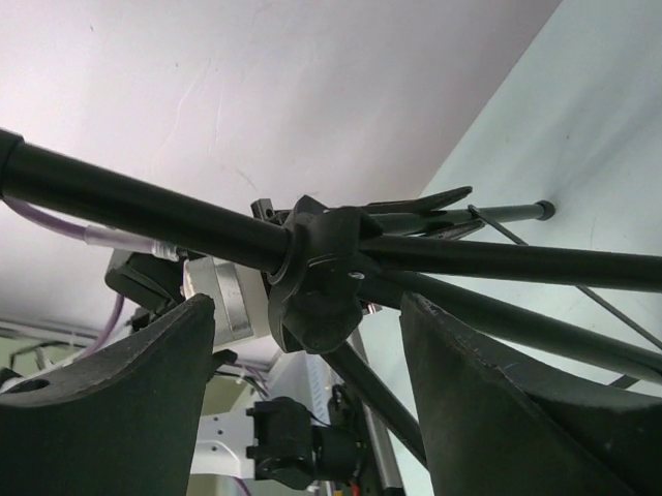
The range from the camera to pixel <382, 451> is 534mm.
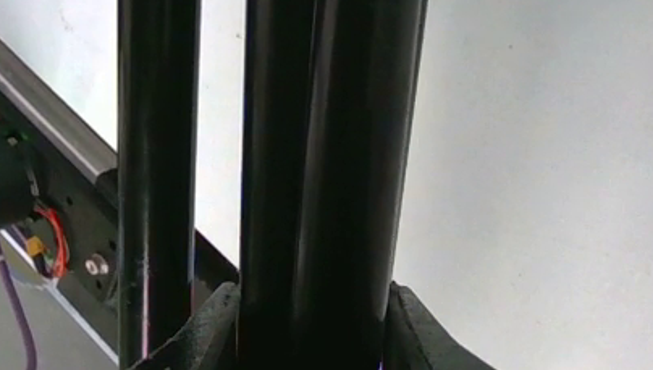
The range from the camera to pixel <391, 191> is 97mm.
